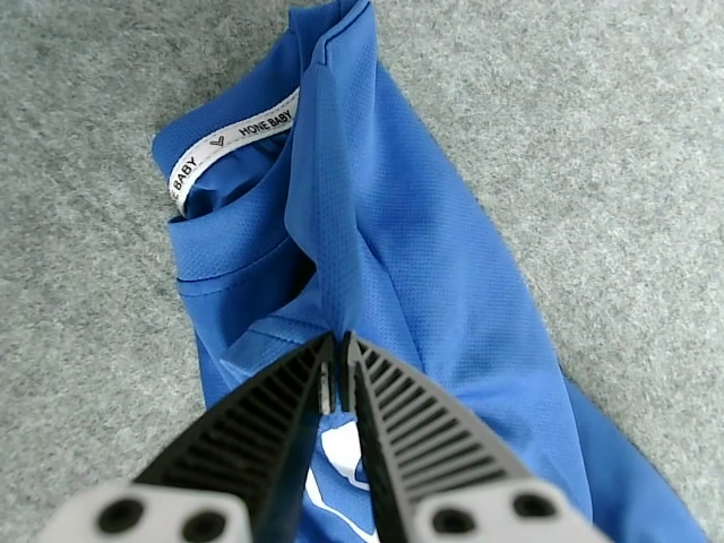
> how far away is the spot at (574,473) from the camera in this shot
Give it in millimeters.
Relative to the camera, the spot at (574,473) sits at a depth of 222 mm.
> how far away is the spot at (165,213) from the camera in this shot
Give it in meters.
The z-distance from the camera to the spot at (165,213) is 0.196 m.
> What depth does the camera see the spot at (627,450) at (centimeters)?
Along the camera's viewing axis, the spot at (627,450) is 23.6 cm out.
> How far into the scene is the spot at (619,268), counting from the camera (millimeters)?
The spot at (619,268) sits 242 mm from the camera.
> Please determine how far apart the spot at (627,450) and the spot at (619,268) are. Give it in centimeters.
In the real scene, the spot at (627,450) and the spot at (619,268) are separated by 8.4 cm, point to point.
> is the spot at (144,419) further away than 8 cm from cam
yep
